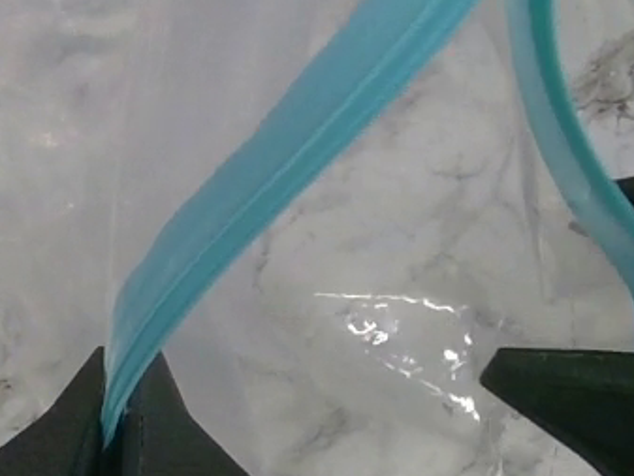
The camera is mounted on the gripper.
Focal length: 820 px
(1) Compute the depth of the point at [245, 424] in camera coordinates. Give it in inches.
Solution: The camera is 13.7 inches from the point at [245, 424].
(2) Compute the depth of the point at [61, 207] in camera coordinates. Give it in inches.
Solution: The camera is 12.4 inches from the point at [61, 207].
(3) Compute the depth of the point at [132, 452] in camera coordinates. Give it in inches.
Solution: The camera is 3.6 inches from the point at [132, 452].
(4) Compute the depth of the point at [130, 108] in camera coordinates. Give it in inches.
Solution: The camera is 13.1 inches from the point at [130, 108].
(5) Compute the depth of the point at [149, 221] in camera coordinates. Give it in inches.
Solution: The camera is 13.2 inches from the point at [149, 221].
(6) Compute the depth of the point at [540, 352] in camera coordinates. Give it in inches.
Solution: The camera is 7.5 inches from the point at [540, 352].
